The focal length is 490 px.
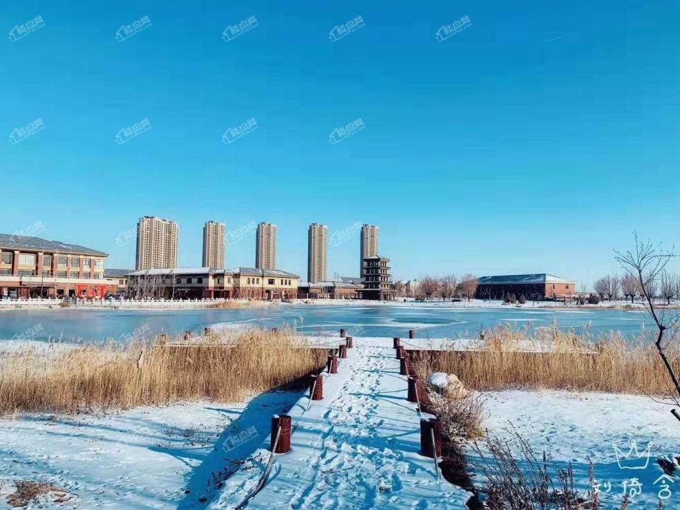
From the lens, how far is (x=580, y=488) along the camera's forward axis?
13.7 ft

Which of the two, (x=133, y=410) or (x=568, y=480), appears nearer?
(x=568, y=480)

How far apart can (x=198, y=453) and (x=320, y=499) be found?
8.90ft

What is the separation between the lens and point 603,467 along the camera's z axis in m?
4.73

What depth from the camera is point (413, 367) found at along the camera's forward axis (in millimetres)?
8826

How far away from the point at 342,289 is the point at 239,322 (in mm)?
54017

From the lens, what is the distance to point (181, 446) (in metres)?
5.98

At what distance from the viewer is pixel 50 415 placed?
7.19 metres

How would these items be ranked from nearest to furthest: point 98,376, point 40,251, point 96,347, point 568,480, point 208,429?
point 568,480, point 208,429, point 98,376, point 96,347, point 40,251

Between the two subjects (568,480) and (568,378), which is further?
(568,378)

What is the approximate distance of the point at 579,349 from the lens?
9.57 m

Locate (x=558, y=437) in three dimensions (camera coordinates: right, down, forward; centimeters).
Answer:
(260, 218, 583)

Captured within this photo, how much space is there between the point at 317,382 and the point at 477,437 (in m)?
2.11

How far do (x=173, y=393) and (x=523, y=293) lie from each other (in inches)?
2883

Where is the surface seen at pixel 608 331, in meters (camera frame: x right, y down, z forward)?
(10.35, 2.97, 18.82)

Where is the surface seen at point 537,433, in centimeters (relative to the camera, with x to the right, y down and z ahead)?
(244, 221, 604)

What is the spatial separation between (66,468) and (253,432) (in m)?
2.23

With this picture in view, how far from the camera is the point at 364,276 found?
74632 mm

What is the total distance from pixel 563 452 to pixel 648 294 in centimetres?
282

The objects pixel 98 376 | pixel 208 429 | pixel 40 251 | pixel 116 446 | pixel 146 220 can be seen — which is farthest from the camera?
pixel 146 220

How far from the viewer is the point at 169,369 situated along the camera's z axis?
9068mm

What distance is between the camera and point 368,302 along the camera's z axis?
2410 inches

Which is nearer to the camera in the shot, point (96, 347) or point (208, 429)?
point (208, 429)
